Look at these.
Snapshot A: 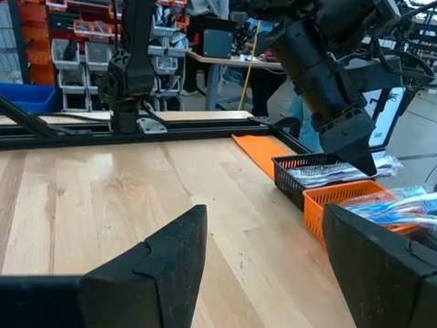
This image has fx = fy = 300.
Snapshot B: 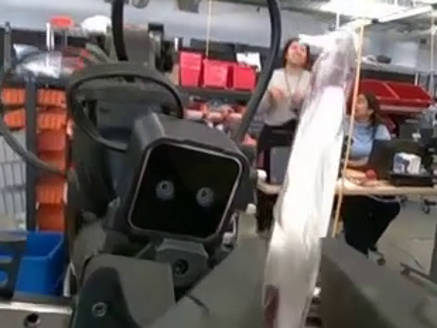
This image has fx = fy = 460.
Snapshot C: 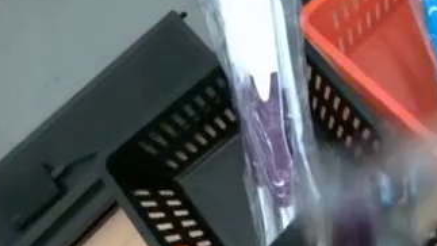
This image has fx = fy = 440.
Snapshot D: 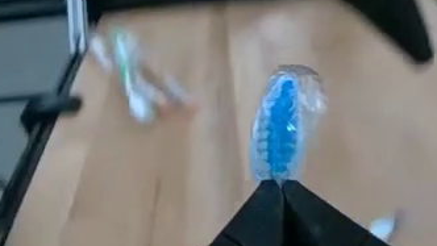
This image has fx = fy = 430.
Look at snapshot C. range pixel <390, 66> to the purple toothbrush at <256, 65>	9.1 cm.
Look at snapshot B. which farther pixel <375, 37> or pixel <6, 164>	Pixel <375, 37>.
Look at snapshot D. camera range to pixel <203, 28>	56.9 cm.
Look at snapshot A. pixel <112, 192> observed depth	46.7 cm.
